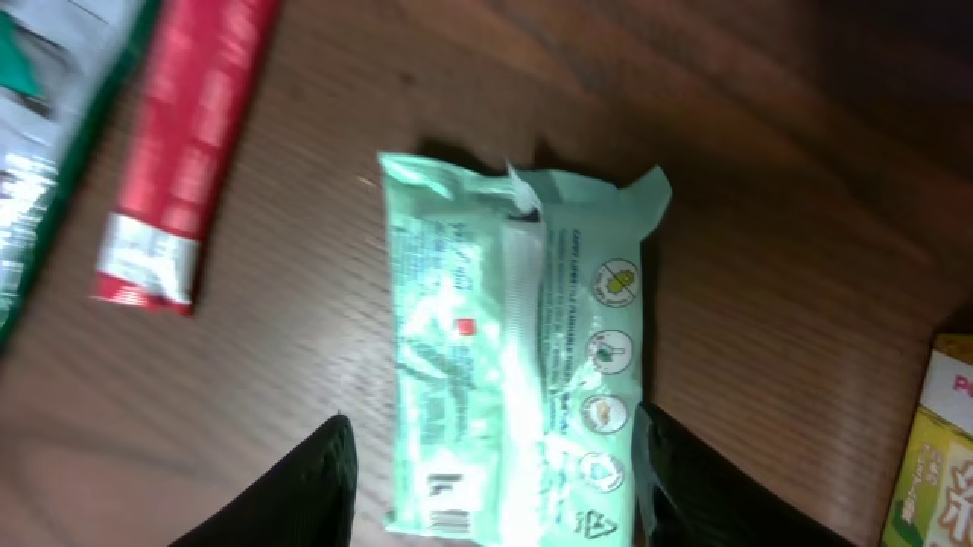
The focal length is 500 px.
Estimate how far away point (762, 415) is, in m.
0.154
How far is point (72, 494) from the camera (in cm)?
20.2
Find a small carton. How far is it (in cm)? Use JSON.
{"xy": [931, 511], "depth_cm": 13.4}
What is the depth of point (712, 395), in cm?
15.6
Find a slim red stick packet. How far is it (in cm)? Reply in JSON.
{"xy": [210, 37], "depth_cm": 15.5}
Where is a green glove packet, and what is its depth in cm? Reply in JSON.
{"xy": [514, 243], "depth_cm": 13.5}
